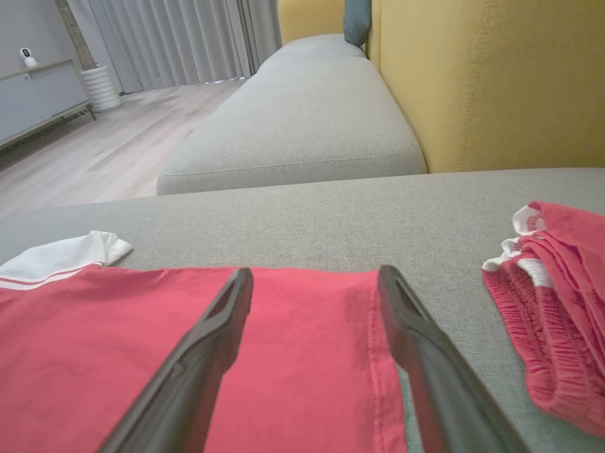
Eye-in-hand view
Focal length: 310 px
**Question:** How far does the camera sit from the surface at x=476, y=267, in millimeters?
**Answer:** Approximately 248 millimeters.

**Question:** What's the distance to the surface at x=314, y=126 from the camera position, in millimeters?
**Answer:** Approximately 674 millimeters.

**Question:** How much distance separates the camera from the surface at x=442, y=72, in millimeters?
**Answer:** Approximately 531 millimeters.

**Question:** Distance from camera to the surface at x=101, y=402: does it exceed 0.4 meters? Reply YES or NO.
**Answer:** NO.

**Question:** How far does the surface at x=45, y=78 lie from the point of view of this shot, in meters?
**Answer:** Approximately 2.396 meters.

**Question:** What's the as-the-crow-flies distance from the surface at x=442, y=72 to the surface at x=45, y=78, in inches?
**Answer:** Approximately 117.6 inches.

